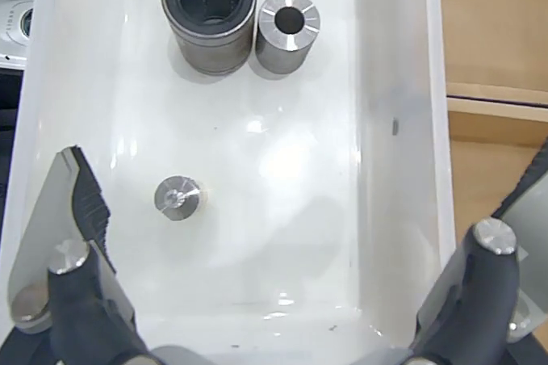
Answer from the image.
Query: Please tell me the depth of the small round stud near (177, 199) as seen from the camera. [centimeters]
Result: Estimated at 21.1 cm.
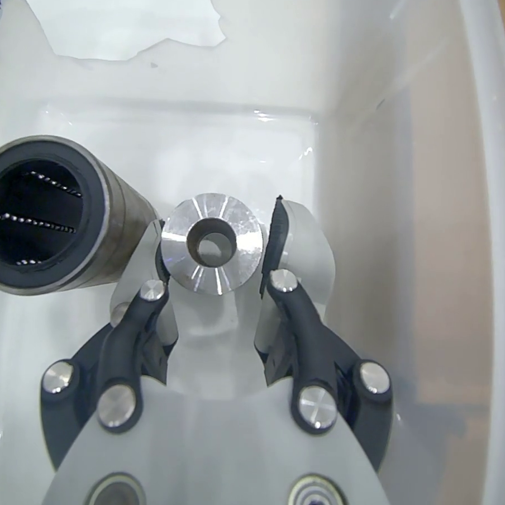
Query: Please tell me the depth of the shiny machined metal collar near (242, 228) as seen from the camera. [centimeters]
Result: Estimated at 10.2 cm.
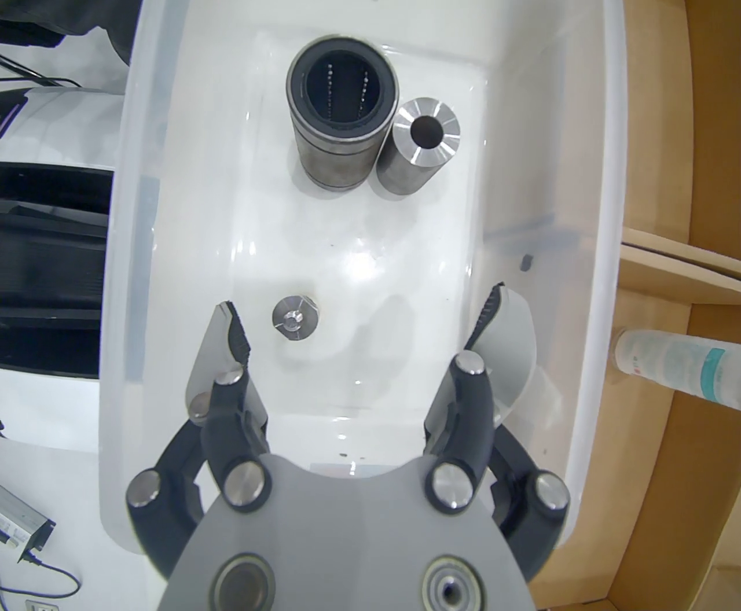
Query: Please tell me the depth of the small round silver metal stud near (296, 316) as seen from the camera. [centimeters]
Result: Estimated at 14.6 cm.
